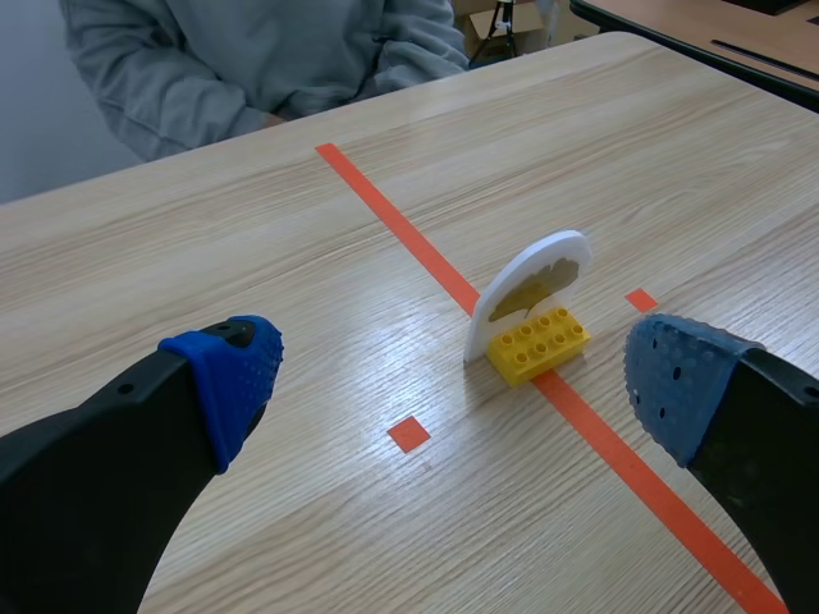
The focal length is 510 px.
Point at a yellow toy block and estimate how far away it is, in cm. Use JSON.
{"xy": [550, 339], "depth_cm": 33.8}
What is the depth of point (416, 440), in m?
0.313
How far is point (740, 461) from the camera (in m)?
0.086
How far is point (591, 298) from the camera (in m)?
0.394
